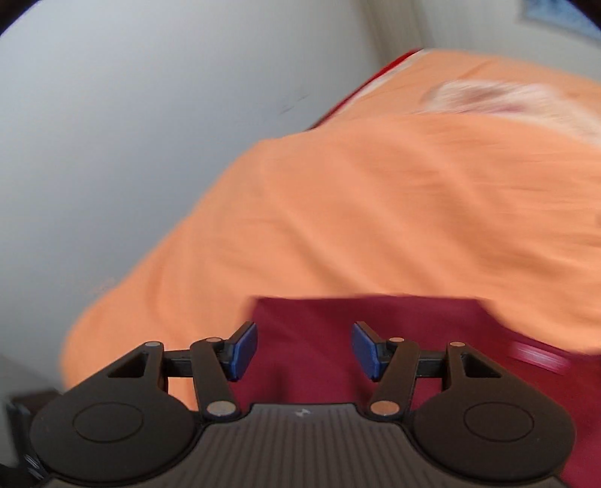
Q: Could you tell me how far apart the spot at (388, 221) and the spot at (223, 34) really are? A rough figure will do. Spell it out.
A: one hundred fifty-five centimetres
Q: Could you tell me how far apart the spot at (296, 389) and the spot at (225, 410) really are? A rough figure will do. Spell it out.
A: eighteen centimetres
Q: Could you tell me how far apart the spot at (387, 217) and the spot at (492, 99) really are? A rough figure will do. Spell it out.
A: twenty-nine centimetres
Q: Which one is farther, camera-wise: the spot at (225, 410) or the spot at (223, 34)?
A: the spot at (223, 34)
